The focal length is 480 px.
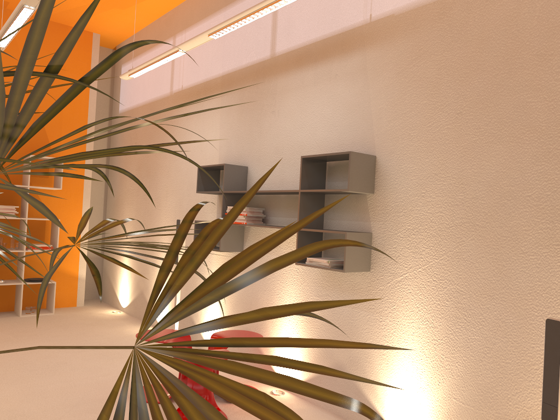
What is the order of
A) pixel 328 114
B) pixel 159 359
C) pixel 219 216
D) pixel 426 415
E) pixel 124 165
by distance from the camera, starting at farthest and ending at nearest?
pixel 124 165, pixel 219 216, pixel 328 114, pixel 426 415, pixel 159 359

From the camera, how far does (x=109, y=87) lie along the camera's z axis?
24.5 feet

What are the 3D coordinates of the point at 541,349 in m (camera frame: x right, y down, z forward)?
(1.31, 0.70, 2.42)

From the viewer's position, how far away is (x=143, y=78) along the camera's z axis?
21.2ft

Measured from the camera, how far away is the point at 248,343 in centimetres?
105

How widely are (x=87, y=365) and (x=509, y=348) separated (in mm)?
3432

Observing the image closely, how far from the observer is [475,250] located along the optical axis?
8.91 feet

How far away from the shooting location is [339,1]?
3662 millimetres

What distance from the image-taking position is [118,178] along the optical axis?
6.97 metres

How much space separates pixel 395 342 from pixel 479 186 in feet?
3.67

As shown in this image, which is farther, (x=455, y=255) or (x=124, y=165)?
(x=124, y=165)

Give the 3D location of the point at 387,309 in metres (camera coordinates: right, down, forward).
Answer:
(0.70, 0.65, 3.17)

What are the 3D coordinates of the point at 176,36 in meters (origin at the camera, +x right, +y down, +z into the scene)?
(-1.22, -2.06, 5.76)

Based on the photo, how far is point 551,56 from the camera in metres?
2.46

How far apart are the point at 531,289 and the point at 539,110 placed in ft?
3.02

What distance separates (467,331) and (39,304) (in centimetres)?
219

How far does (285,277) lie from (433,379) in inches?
58.1

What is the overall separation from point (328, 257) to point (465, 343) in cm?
118

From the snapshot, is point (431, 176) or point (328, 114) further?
point (328, 114)

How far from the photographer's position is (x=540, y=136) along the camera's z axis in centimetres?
248

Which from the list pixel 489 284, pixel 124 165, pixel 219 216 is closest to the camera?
pixel 489 284

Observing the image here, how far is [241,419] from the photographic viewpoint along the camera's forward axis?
3314 millimetres
